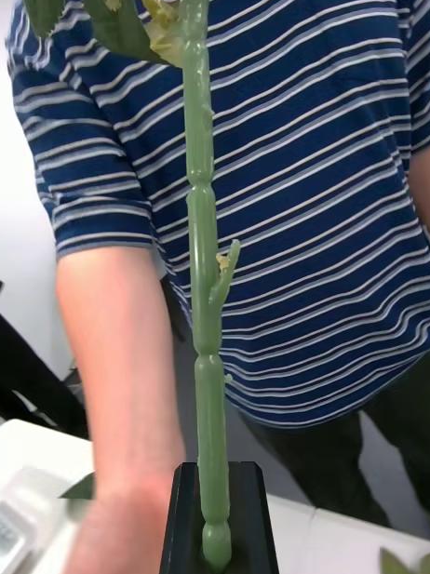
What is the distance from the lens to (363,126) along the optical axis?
1.156ft

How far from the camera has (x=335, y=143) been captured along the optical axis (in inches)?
14.05

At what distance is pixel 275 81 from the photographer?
0.34m

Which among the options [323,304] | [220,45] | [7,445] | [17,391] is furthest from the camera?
[17,391]

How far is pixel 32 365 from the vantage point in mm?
1697

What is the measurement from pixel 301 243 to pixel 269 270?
4.5 centimetres

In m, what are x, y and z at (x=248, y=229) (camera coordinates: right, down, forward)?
(0.036, -0.061, 0.391)

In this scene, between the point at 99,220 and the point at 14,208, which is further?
the point at 14,208

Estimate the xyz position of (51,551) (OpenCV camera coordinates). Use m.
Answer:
(-0.270, 0.437, 0.590)

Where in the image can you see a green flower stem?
(202, 299)

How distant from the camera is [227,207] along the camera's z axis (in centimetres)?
38.5

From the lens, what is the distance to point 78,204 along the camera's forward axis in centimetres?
35.6

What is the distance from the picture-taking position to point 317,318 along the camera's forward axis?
441 mm

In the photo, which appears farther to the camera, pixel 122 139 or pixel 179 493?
pixel 122 139

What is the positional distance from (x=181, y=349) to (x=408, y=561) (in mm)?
1886

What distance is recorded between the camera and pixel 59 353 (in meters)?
2.48

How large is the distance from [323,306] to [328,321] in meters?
0.02

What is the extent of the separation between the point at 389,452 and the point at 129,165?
113.3 cm
